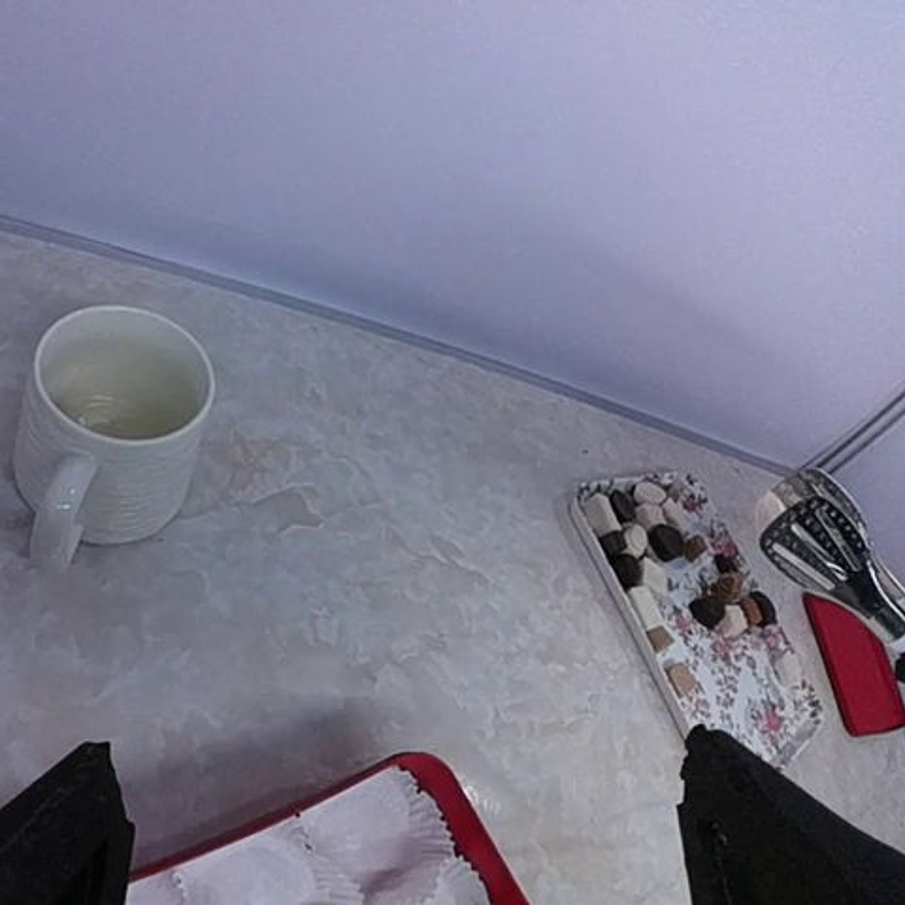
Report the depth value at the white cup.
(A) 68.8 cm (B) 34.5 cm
(B) 34.5 cm
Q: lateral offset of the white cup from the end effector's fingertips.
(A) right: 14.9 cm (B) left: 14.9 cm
(B) left: 14.9 cm
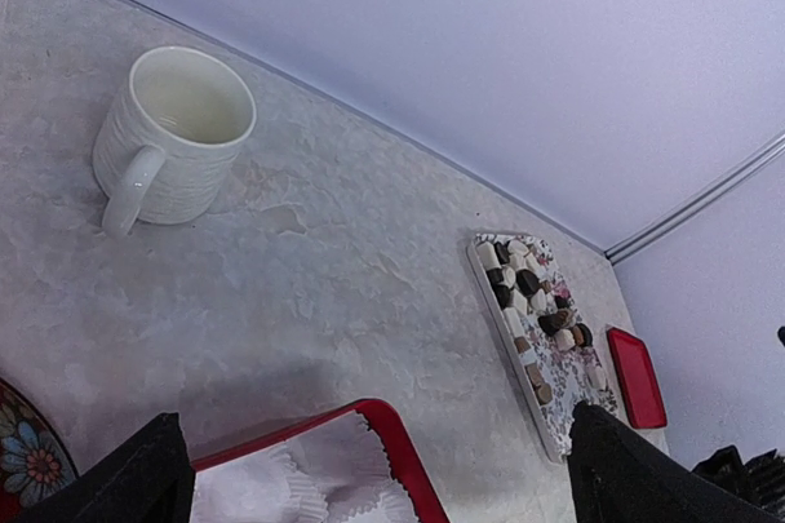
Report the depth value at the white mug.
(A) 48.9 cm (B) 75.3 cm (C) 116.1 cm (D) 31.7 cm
(D) 31.7 cm
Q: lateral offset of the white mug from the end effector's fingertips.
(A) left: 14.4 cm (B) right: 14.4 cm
(A) left: 14.4 cm
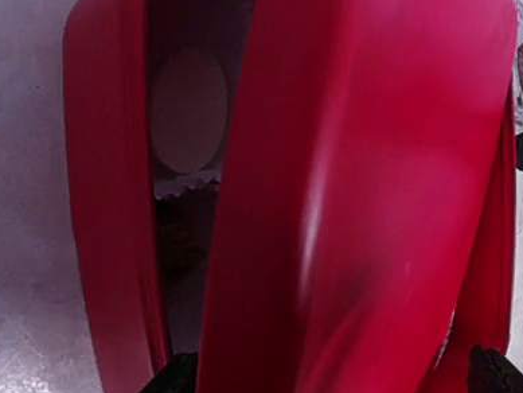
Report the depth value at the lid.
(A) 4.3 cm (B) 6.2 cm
(B) 6.2 cm
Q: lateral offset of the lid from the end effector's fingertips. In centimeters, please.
left: 0.4 cm
